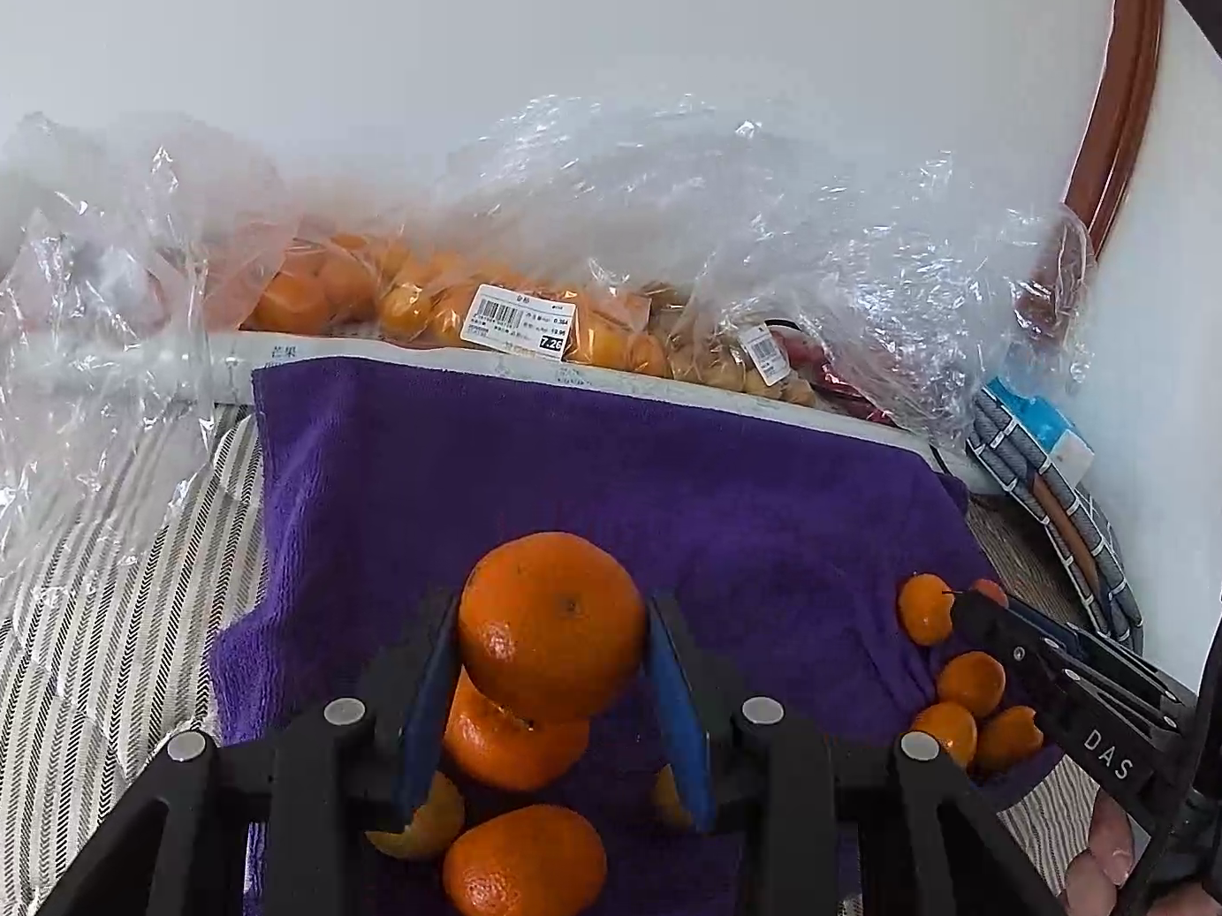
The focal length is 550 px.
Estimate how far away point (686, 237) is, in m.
0.326
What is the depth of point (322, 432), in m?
0.180
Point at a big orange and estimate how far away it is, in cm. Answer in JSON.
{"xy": [552, 624], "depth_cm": 10.2}
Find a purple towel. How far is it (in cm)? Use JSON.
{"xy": [783, 536], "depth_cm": 24.0}
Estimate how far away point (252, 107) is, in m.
0.248
